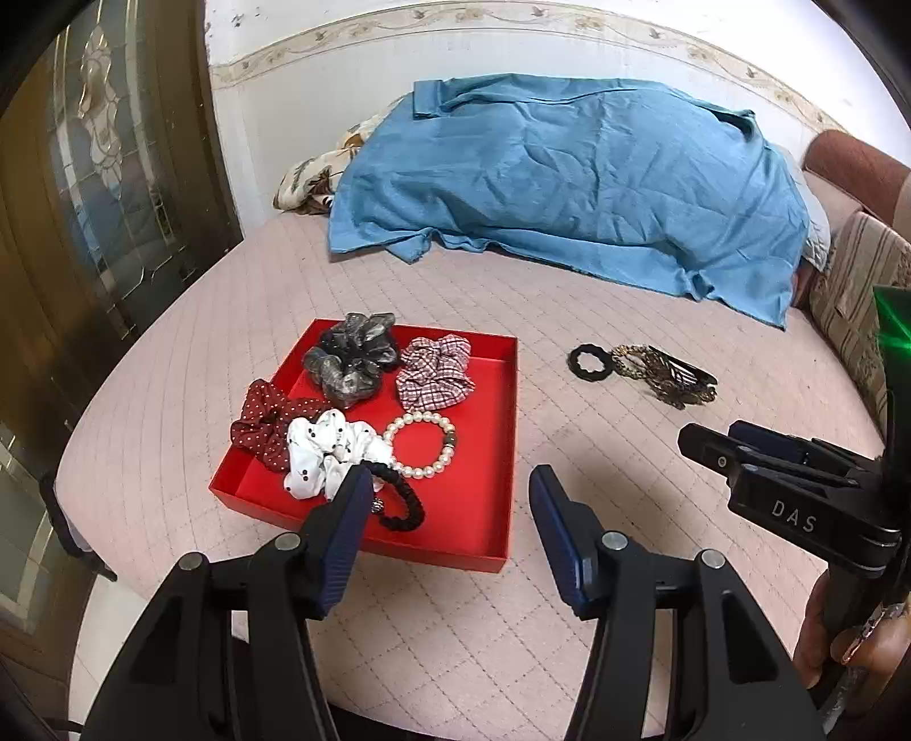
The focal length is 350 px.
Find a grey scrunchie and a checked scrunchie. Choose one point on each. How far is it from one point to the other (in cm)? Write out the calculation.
Grey scrunchie: at (353, 359), depth ≈ 32.8 cm
Checked scrunchie: at (436, 374), depth ≈ 33.3 cm
Offset across the image ≈ 8.1 cm
Depth offset = 33.3 - 32.8 = 0.5 cm
Distance = √(offset across the image² + depth offset²) = √(8.1² + 0.5²) = 8.1 cm
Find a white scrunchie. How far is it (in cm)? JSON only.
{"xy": [325, 451], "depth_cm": 24.9}
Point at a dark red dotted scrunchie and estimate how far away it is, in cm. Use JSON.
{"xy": [265, 425], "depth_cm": 26.3}
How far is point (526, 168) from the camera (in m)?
0.519
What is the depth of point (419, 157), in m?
0.588
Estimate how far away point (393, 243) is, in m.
0.571
